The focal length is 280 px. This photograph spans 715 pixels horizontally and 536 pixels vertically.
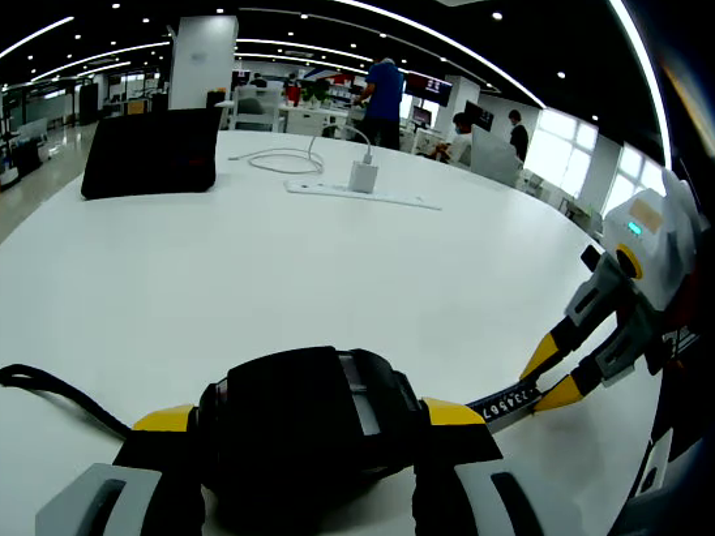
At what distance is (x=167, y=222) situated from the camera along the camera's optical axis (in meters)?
0.27

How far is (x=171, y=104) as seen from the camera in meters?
3.52

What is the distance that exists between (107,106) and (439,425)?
21.763ft

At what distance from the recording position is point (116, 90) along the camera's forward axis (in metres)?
3.07

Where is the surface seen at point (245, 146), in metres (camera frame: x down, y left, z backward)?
(-0.314, 0.276, -0.619)

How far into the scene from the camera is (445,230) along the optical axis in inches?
17.23

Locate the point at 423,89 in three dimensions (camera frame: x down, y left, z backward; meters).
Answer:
(-2.684, -1.090, -3.497)

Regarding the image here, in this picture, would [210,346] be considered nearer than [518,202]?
Yes

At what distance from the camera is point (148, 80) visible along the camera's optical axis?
3.31 metres

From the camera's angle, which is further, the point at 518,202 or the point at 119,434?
the point at 518,202

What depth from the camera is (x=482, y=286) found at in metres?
0.32

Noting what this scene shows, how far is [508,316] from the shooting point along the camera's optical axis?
281 millimetres

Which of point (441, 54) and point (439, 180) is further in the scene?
point (441, 54)

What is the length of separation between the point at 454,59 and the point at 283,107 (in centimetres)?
417.4

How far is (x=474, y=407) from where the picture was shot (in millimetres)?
161

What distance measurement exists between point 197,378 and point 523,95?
22.871 ft

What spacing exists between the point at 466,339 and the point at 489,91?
24.338ft
